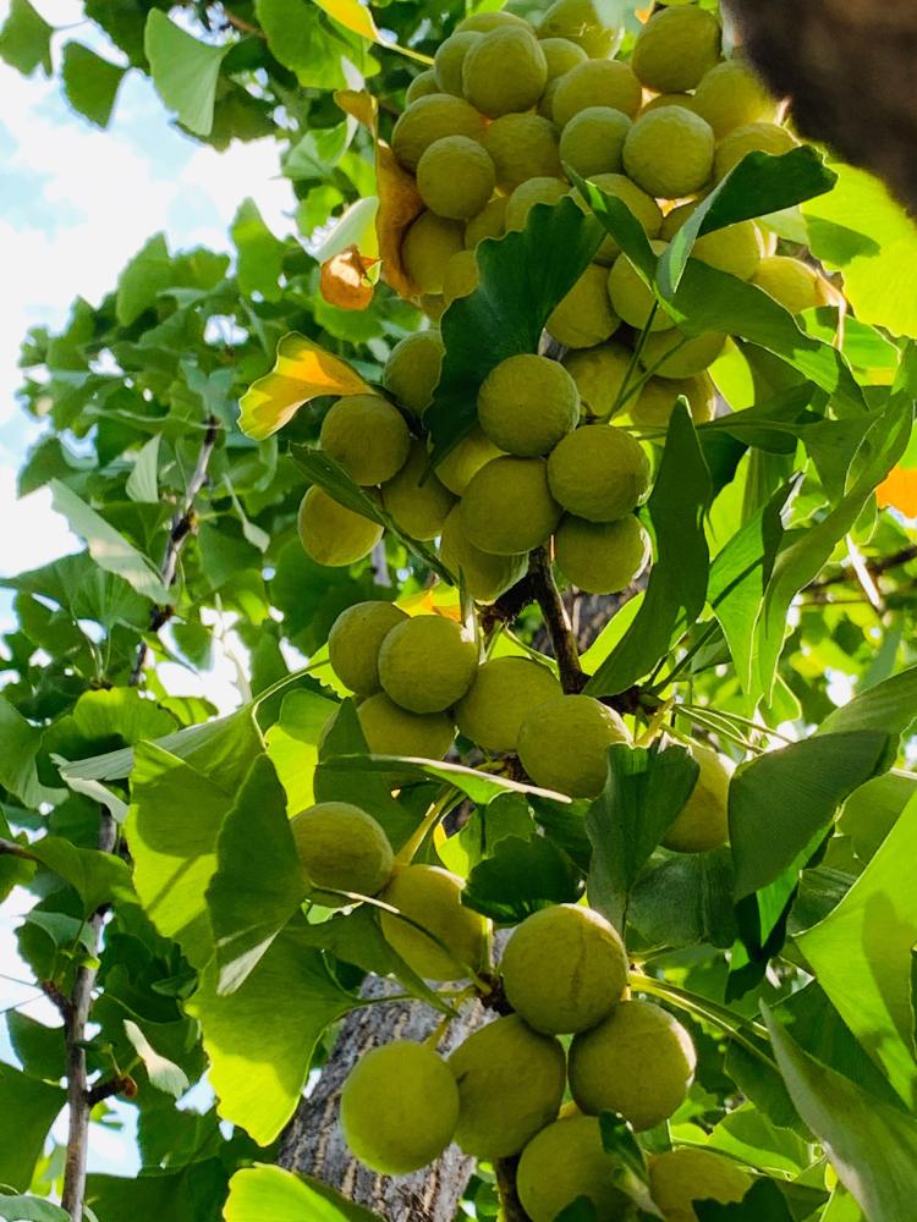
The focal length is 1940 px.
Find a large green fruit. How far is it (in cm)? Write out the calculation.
Position in the image: (506, 1086)
Endpoints: (484, 1157), (525, 1023)
Size in the image = √((525 − 484)² + (1157 − 1023)²) = 140 px
Real size ≈ 2.6 cm
Depth = focal length × real size / size in the image = 1940 × 2.6 / 140 = 36.0 cm
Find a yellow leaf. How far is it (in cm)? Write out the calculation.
Position in the image: (295, 385)
Endpoints: (239, 419), (339, 358)
Size in the image = √((339 − 239)² + (419 − 358)²) = 117 px
Real size ≈ 2.8 cm
Depth = focal length × real size / size in the image = 1940 × 2.8 / 117 = 46.4 cm
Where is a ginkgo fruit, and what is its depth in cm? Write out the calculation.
Position in the image: (564, 969)
Endpoints: (547, 1033), (582, 906)
Size in the image = √((582 − 547)² + (1033 − 906)²) = 132 px
Real size ≈ 2.4 cm
Depth = focal length × real size / size in the image = 1940 × 2.4 / 132 = 35.3 cm
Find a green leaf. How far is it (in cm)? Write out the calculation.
Position in the image: (669, 561)
Endpoints: (622, 691), (686, 407)
Size in the image = √((686 − 622)² + (691 − 407)²) = 291 px
Real size ≈ 6.0 cm
Depth = focal length × real size / size in the image = 1940 × 6.0 / 291 = 40.0 cm
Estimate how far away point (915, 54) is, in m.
0.216
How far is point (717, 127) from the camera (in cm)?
46.5
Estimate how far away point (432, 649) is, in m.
0.407
